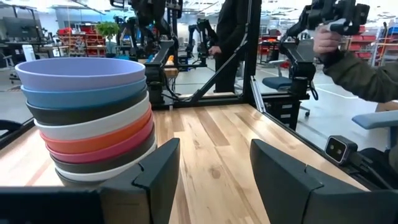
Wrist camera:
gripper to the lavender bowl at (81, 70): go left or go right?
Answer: Left
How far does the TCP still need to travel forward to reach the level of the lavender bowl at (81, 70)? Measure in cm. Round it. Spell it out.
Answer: Twenty-two centimetres
